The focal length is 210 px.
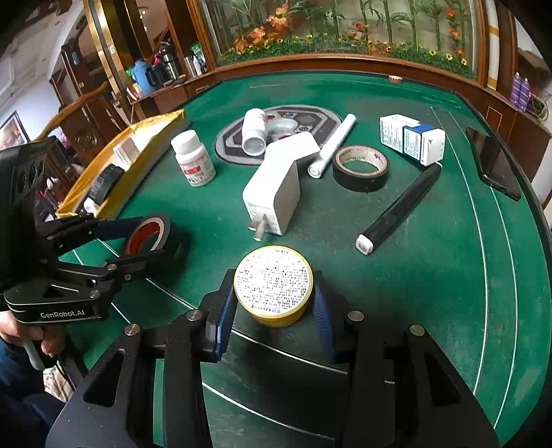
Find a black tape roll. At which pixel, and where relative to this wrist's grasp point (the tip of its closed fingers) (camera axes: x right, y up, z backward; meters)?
(361, 167), offset (0.092, 0.098, -0.077)

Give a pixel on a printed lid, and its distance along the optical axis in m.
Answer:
(273,284), 0.097 m

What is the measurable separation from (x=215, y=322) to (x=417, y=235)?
0.161 metres

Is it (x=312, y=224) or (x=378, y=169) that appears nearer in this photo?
(x=312, y=224)

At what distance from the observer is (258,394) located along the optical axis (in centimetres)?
10.0

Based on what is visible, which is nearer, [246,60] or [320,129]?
[320,129]

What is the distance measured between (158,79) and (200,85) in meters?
0.445

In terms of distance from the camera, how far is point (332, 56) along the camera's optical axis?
871mm

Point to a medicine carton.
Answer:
(412, 138)

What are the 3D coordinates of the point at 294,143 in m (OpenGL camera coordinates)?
(0.020, 0.076, -0.186)

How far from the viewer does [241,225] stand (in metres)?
0.187

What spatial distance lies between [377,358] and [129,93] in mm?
2338

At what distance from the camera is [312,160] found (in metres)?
0.203

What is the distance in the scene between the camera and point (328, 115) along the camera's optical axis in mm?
297

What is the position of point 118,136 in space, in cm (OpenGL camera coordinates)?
(-36.6, 21.1, -37.2)

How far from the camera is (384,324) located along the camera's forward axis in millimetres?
113

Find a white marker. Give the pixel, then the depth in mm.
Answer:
[333,145], 219 mm

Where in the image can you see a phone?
(493, 162)

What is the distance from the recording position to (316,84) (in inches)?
16.82

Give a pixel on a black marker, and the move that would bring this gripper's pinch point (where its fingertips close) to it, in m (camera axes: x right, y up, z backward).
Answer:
[400,207], offset (0.103, 0.051, -0.022)

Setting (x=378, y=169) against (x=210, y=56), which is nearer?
(x=378, y=169)

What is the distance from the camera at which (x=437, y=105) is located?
0.298 metres
